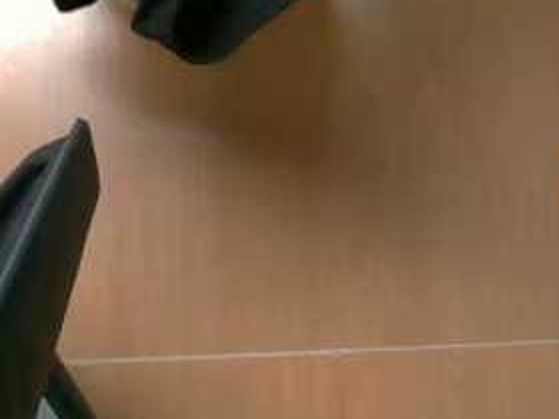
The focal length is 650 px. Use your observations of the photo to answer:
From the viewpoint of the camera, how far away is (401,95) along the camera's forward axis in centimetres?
77.9

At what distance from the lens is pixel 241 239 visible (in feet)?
2.468

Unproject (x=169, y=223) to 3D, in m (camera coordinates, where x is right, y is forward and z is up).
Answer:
(-0.126, 0.751, -0.016)

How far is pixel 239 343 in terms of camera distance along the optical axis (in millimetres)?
738

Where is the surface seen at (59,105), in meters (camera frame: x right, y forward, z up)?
(-0.259, 0.761, 0.123)

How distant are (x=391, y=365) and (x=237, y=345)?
0.176 m

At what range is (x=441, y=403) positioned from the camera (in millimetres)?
739

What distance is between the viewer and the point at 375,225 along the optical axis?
75.9 cm

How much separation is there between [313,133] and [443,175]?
163mm

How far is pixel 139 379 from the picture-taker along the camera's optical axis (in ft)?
2.394

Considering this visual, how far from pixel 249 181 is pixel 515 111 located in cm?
33.6

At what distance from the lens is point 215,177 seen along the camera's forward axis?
0.759 metres

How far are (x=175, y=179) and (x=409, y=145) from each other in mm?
280

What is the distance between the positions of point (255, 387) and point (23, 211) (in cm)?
61.1

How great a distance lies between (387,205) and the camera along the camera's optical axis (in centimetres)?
76.2

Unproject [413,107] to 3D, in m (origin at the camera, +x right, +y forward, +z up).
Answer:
(0.162, 0.778, 0.123)

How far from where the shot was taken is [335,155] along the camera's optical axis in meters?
0.767

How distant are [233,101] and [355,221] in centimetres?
20.3
